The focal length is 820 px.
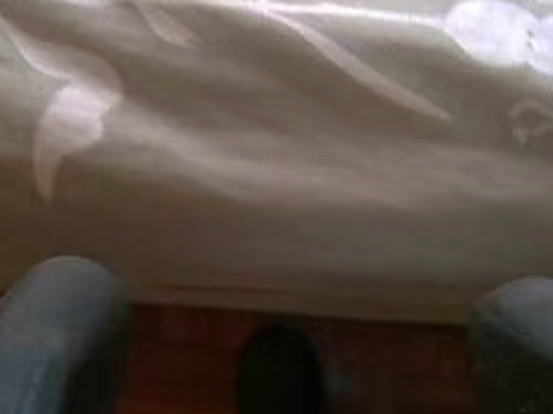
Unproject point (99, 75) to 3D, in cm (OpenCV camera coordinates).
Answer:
(-5.4, -4.0, 24.9)

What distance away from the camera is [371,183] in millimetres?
265

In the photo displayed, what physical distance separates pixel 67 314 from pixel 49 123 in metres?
0.18

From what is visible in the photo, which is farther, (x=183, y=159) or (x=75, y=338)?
(x=183, y=159)

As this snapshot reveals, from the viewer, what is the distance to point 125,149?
0.26m

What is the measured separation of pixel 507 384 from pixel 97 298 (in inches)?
1.88

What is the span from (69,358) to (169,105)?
0.19 meters

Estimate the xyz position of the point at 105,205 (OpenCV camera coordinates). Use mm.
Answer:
(-57, 0, 269)

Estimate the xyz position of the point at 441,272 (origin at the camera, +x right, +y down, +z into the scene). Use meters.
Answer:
(0.060, 0.024, 0.294)

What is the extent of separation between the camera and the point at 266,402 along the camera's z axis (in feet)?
2.13

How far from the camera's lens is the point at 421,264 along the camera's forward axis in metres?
0.29

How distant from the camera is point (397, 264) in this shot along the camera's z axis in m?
0.29

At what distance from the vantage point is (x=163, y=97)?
252 mm

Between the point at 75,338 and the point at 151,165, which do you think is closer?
the point at 75,338

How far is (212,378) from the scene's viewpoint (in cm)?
67.8

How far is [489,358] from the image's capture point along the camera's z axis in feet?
0.32

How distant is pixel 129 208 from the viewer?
10.62 inches

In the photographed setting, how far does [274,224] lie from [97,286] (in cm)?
18.3

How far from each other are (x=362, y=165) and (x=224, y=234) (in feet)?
0.18

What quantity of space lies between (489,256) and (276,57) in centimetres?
10.5
